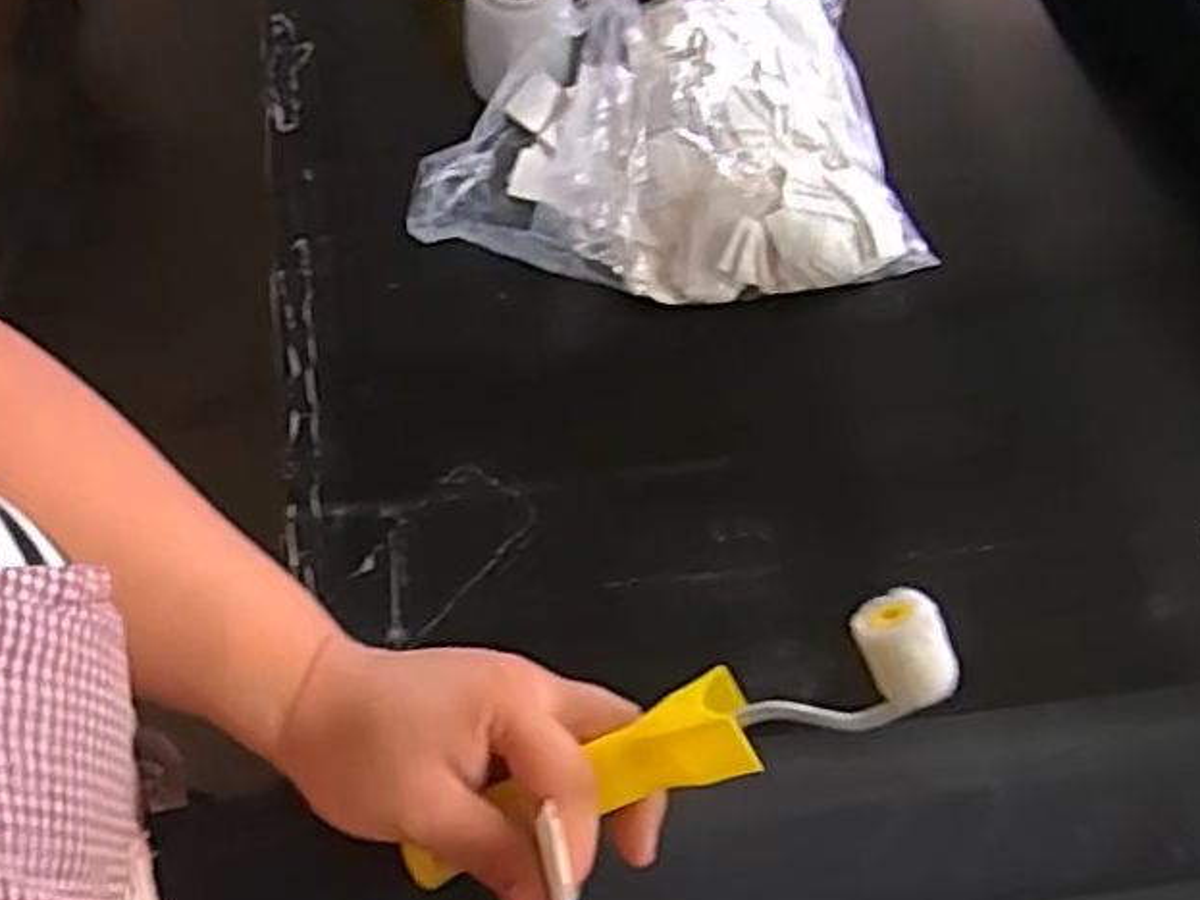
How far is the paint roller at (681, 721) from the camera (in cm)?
38.5
